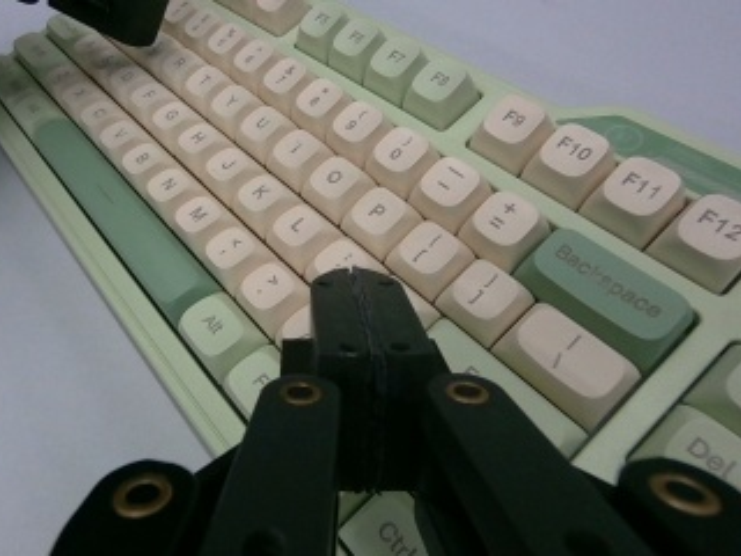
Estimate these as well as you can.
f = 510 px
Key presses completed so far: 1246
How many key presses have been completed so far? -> 1246 key presses
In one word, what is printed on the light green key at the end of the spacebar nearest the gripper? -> Alt
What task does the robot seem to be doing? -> The gripper seems to be positioned over a keyboard, perhaps to press a key.
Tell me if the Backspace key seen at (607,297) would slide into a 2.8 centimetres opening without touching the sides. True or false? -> true
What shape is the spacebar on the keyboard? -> The spacebar is a long, narrow bar.
